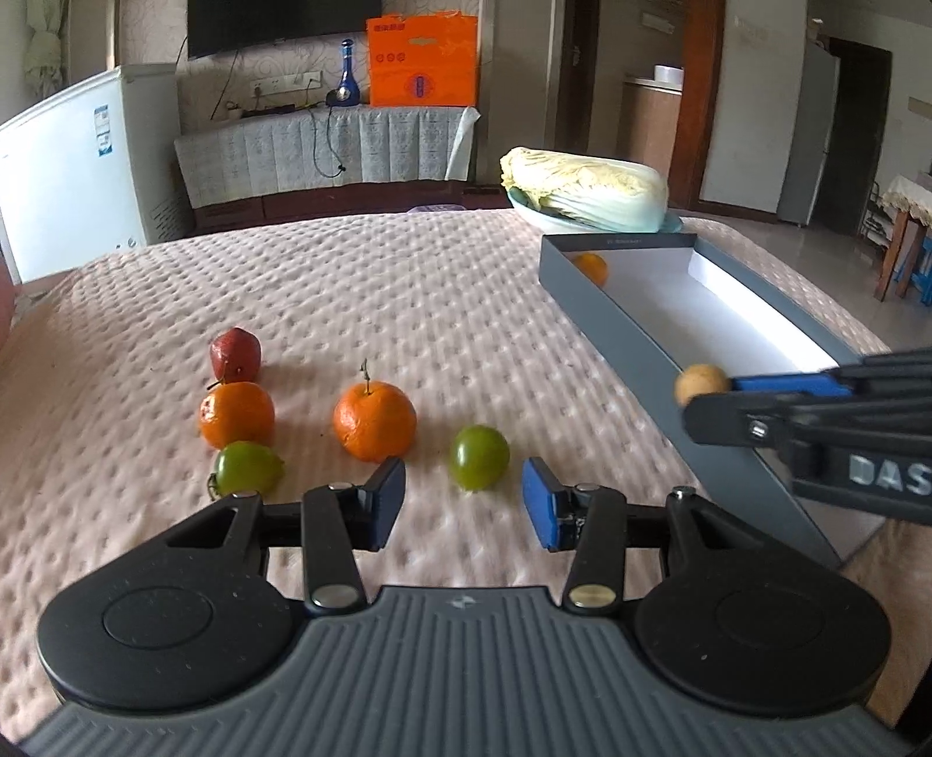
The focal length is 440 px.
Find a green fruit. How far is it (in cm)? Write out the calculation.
Position in the image: (480, 453)
Edges: (479, 425), (479, 490)
Span in pixels = 490 - 425 = 65 px
Real span ~ 2.8 cm
Depth = focal length * real span / span in pixels = 440 * 2.8 / 65 = 19.0 cm
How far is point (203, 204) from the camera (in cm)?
150.0
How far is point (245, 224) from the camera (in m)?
1.601
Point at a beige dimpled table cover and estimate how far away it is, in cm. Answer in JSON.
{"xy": [105, 371], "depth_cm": 24.0}
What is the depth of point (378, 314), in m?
0.306
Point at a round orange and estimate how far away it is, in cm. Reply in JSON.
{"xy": [237, 411], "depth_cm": 18.4}
